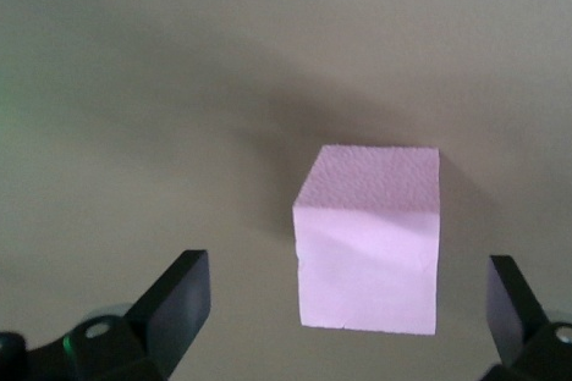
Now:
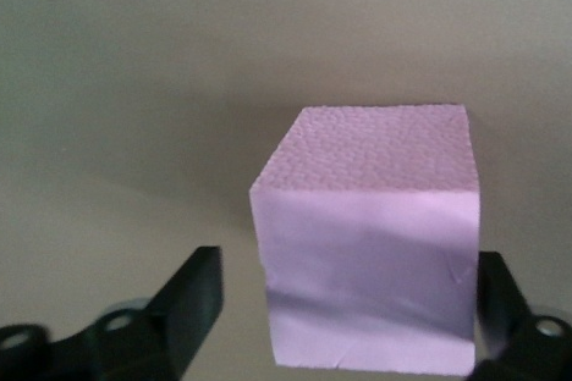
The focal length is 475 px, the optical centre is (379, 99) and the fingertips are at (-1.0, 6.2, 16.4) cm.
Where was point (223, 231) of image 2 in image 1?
[272, 233]
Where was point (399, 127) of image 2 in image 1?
[391, 165]
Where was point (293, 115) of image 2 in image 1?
[317, 150]
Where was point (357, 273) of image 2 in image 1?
[359, 265]
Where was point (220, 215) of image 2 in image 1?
[272, 223]
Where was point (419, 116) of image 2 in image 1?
[405, 156]
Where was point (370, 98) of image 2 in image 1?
[372, 139]
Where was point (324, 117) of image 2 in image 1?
[338, 154]
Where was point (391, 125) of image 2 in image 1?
[386, 162]
